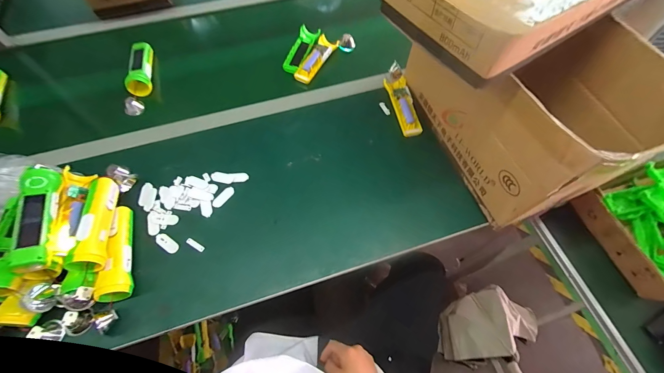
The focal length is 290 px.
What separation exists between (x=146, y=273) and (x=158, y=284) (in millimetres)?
35

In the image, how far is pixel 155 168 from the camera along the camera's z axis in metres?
0.62

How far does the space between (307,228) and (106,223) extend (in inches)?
13.89

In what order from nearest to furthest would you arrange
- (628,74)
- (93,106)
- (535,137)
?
(535,137) < (628,74) < (93,106)

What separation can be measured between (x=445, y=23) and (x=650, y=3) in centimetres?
42.7

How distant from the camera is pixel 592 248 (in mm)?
651

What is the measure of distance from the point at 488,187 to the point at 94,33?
109.3cm

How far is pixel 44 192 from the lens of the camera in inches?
18.64

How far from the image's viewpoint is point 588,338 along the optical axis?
120.1 centimetres

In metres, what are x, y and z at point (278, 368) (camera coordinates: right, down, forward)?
(-0.079, 0.267, 0.427)

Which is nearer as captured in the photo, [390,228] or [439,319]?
[390,228]

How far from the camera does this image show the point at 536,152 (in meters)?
0.42

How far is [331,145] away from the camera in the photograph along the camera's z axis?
0.65m

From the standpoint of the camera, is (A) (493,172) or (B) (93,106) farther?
(B) (93,106)

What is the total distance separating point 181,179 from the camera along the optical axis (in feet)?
1.99

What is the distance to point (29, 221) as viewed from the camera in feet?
1.43

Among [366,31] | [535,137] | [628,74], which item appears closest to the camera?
[535,137]

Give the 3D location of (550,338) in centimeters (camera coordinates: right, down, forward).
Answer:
(86.6, 60.2, 115.4)

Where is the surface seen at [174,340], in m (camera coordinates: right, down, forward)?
(-0.588, 0.575, 1.086)

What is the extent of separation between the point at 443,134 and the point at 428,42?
0.870 feet

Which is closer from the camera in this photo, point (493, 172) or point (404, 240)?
point (493, 172)

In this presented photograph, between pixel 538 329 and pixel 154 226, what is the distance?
4.601ft

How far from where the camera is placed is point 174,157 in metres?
0.64
